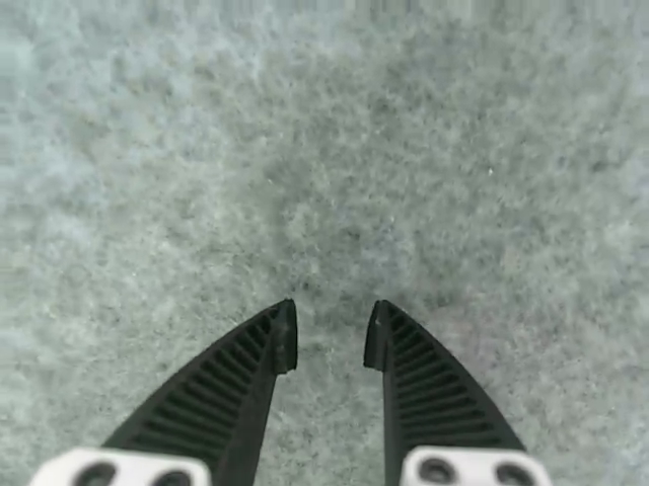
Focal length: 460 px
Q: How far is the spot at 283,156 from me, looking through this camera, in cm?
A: about 12.4 centimetres
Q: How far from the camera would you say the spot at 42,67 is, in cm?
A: about 12.0 centimetres
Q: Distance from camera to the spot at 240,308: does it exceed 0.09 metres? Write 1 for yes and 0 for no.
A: 1
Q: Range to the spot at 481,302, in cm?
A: about 13.2 centimetres
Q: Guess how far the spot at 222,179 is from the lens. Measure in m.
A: about 0.125 metres
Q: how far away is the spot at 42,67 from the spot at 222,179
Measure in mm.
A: about 55 millimetres
